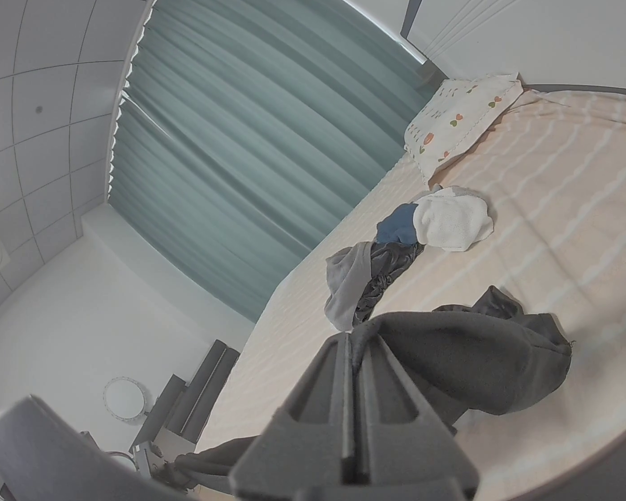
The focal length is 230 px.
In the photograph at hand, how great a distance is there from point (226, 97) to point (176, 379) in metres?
2.798

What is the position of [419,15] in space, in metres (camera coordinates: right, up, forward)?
(0.342, 0.793, 0.487)

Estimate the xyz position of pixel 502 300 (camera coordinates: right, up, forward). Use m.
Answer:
(0.247, -0.076, 0.248)

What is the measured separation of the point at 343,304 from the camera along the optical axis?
0.559m

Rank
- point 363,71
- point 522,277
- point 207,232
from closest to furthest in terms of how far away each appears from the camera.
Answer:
point 522,277 → point 363,71 → point 207,232

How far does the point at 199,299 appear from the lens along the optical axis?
9.741 ft

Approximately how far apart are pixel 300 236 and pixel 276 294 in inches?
22.28

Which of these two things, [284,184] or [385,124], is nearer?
[385,124]

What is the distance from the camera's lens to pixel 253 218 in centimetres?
212.3

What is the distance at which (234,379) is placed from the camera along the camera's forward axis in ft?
4.215

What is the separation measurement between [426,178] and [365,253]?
0.321 meters

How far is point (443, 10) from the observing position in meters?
0.362

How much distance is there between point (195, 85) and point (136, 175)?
140.5cm

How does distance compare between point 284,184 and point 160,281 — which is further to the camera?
point 160,281

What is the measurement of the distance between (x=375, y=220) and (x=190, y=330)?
2.885 meters

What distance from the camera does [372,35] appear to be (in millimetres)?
1042

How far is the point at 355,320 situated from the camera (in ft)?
1.811

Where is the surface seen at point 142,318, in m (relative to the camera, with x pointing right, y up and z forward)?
(-2.126, -0.897, 2.580)

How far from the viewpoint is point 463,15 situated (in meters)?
0.316

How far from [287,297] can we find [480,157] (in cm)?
126.9

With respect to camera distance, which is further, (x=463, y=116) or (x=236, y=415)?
(x=236, y=415)

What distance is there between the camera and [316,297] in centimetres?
99.6

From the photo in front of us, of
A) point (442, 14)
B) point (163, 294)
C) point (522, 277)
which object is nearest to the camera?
point (522, 277)
